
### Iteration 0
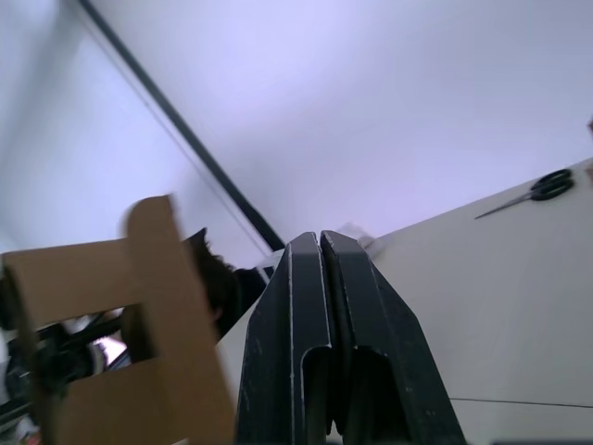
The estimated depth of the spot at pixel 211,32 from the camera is 33.1 inches.

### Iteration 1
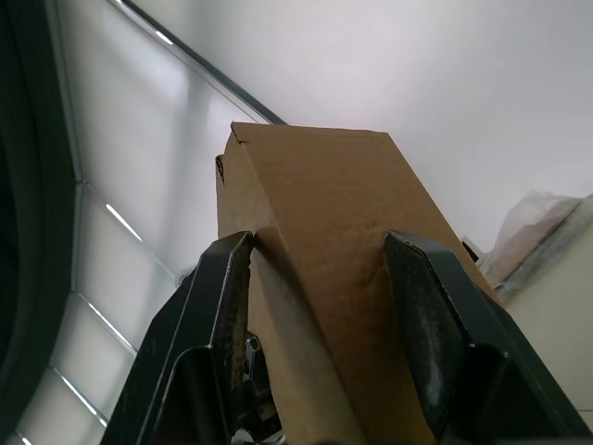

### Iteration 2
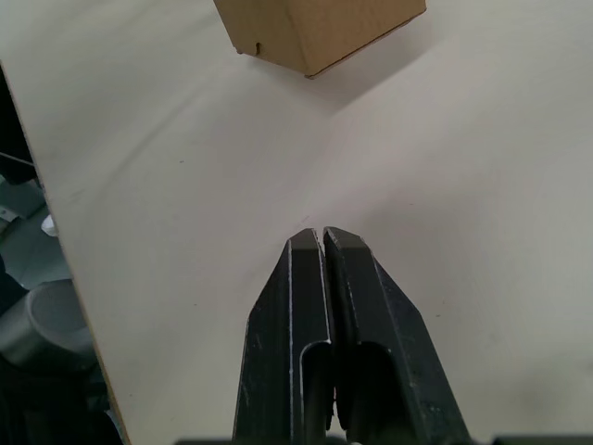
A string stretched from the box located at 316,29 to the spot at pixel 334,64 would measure 0.9 inches.
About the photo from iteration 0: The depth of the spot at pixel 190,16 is 33.3 inches.
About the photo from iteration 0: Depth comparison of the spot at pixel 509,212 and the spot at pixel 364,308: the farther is the spot at pixel 509,212.

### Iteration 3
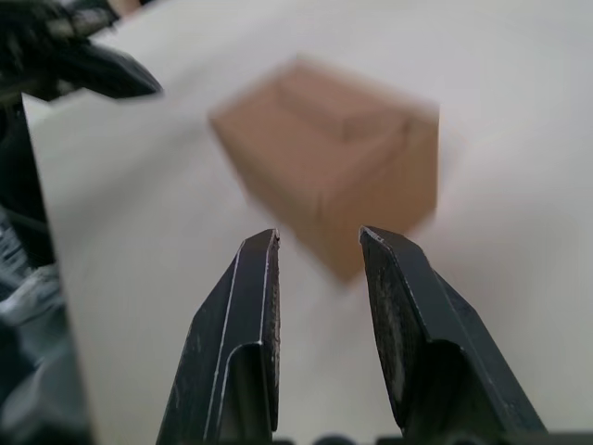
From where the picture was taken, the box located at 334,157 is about 6.1 inches away.
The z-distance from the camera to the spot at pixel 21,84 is 9.1 inches.
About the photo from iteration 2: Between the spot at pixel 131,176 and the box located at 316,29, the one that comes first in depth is the box located at 316,29.
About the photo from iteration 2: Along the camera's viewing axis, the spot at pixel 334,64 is 6.9 inches out.
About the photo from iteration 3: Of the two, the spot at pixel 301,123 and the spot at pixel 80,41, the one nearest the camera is the spot at pixel 301,123.
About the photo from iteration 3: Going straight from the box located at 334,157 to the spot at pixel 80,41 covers 7.8 inches.
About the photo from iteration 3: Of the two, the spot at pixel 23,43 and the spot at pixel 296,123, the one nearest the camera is the spot at pixel 296,123.
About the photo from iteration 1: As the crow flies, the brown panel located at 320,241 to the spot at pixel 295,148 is 1.2 inches.
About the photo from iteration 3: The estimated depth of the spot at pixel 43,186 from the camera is 13.6 inches.
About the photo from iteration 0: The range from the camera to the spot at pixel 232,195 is 39.7 inches.
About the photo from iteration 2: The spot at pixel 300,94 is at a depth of 7.2 inches.
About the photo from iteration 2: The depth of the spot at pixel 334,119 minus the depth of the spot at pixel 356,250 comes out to 3.4 inches.
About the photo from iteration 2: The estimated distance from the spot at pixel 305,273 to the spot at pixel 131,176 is 6.0 inches.
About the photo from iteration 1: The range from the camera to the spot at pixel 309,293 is 3.4 inches.
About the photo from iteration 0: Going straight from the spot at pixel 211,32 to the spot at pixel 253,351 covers 36.4 inches.
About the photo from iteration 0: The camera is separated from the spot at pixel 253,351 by 2.4 inches.
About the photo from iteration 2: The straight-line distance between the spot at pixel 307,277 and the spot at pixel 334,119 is 4.3 inches.
